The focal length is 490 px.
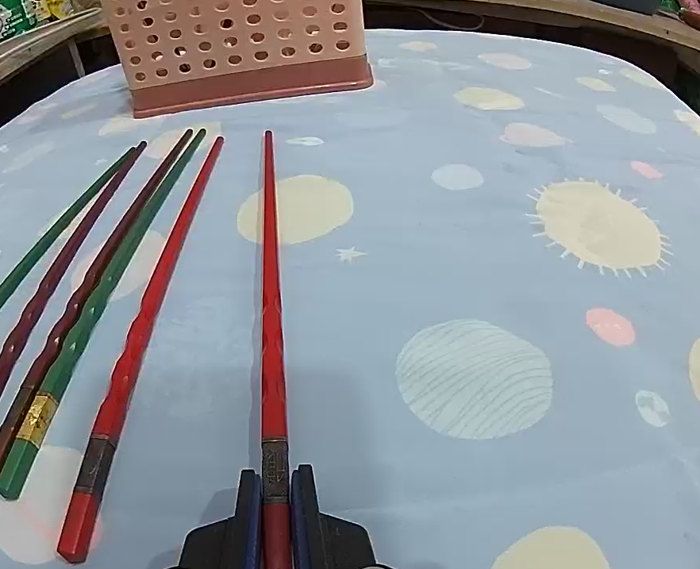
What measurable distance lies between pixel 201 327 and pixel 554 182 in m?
0.181

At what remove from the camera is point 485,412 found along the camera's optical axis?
138mm

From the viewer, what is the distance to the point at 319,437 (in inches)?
5.34

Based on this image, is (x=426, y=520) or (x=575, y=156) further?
(x=575, y=156)

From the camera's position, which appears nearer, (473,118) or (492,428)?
(492,428)

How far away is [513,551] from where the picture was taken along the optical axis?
0.106m

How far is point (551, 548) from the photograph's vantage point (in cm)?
10.6

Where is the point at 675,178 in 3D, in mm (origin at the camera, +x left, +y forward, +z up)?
(-194, 241, 70)

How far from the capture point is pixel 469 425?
0.136 m

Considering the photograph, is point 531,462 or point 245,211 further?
point 245,211

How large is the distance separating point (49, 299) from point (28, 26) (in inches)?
34.60

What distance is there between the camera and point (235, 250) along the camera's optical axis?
0.203 metres

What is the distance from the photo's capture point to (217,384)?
5.96 inches

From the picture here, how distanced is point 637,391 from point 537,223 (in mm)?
90

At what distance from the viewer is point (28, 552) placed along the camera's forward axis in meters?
0.106

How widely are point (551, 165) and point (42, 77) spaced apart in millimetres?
700

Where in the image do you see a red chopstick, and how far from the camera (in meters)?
[271, 307], 0.172 meters

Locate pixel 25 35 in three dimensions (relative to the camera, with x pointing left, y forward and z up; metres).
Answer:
(0.497, 0.599, 0.437)
